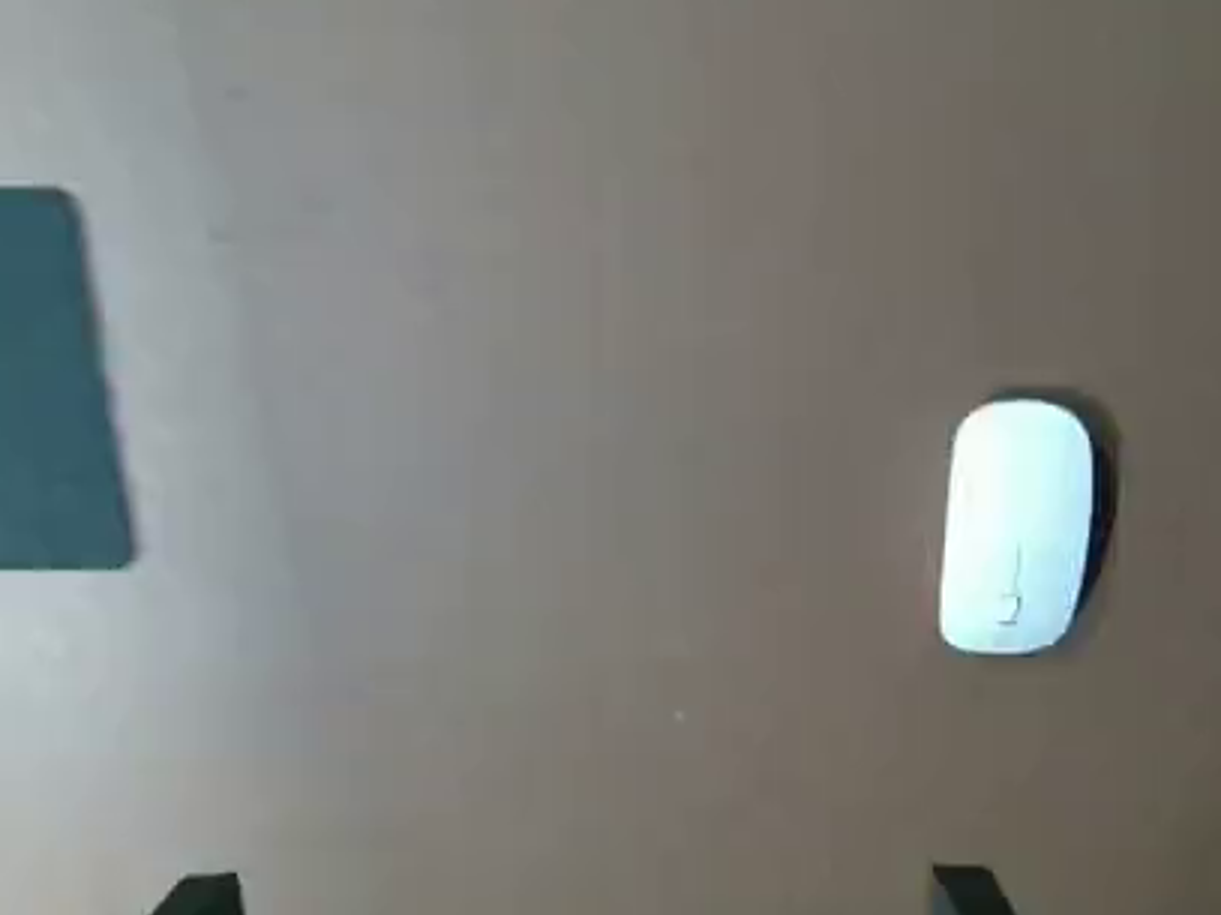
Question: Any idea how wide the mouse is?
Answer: 6.0 centimeters

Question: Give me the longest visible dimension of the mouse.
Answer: 11.4 centimeters

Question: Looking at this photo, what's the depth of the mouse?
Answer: 48.9 centimeters

